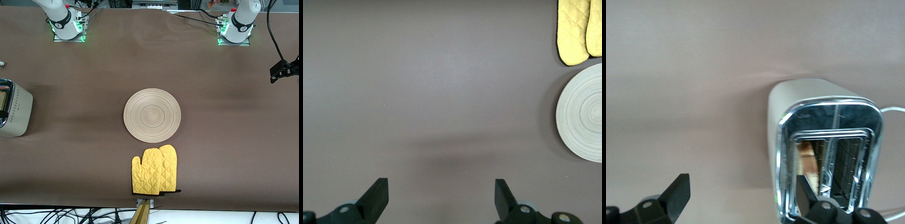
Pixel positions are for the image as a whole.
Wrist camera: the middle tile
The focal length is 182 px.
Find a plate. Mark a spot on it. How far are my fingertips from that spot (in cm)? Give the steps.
Where the fingertips would meet: at (442, 182), depth ≈ 16.4 cm
Plate: at (583, 112), depth ≈ 54.3 cm
Ahead = object depth - fingertip depth = 54.3 - 16.4 = 37.9 cm
Right of the fingertips ≈ 40.3 cm
Down from the fingertips ≈ -6.6 cm
Straight-line distance = sqrt(ahead^2 + right^2 + down^2) = sqrt(37.9^2 + 40.3^2 + (-6.6)^2) = 55.7 cm
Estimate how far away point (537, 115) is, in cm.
56.2
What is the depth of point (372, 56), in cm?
55.8
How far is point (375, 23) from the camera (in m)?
0.549
